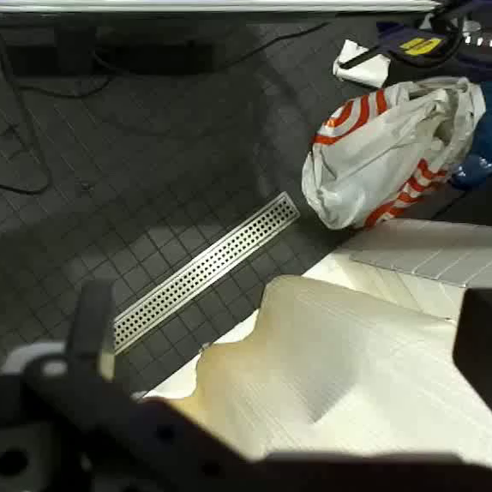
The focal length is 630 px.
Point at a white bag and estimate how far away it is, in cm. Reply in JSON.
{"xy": [393, 139], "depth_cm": 130.2}
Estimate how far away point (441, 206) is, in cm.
150.5
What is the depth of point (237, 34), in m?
1.46
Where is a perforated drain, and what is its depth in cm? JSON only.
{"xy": [279, 214], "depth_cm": 150.0}
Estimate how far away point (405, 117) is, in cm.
126.9
